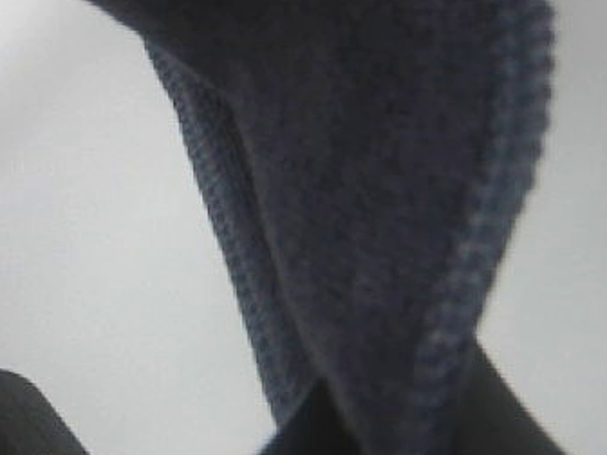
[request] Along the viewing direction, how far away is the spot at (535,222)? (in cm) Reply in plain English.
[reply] From where the picture was taken, the spot at (535,222) is about 38.3 cm away.
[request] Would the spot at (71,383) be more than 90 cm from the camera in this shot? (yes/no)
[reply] no
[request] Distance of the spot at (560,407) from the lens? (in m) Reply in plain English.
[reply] The range from the camera to the spot at (560,407) is 0.361 m.
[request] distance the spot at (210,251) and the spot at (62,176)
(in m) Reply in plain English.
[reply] As the crow flies, the spot at (210,251) to the spot at (62,176) is 0.105 m.
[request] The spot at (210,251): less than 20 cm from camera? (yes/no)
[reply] no
